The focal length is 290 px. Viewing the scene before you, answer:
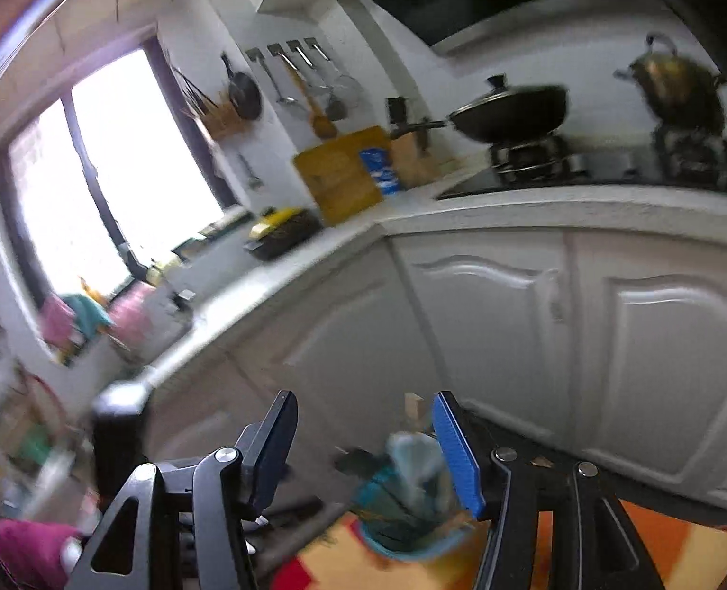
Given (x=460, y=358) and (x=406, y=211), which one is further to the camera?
(x=460, y=358)

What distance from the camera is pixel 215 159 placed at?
1014 mm

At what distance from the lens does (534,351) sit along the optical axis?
0.545 metres

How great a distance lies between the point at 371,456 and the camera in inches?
9.73

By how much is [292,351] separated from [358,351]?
0.175 metres

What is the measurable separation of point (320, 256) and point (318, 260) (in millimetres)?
18

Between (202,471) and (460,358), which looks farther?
(460,358)

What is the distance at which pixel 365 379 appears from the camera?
0.745m

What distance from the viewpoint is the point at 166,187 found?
0.994 metres

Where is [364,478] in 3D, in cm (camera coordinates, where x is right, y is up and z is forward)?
(0.2, -18.6, 25.5)

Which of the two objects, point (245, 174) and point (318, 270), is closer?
point (318, 270)

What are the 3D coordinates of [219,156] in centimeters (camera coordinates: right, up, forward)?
(-56.8, 57.2, 97.7)

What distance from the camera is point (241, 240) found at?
1.052 meters

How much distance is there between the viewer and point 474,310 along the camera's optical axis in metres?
0.636

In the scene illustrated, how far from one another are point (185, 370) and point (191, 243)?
704mm

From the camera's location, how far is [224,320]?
0.561 meters

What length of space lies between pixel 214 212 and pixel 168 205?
0.226m

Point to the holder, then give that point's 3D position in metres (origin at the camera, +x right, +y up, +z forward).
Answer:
[405, 508], at (0.046, -0.228, 0.251)
